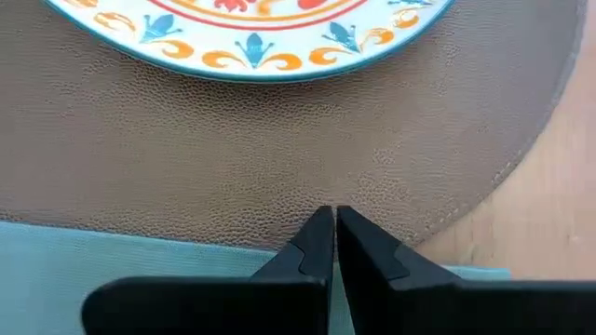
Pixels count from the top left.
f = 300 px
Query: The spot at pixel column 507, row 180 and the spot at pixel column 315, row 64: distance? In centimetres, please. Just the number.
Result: 10.1
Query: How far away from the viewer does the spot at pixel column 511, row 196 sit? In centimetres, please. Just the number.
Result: 13.3
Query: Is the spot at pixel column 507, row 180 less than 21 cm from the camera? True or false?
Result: True.
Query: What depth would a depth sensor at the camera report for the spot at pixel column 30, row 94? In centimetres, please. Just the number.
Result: 11.1
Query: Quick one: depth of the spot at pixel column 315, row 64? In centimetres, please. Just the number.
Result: 11.0
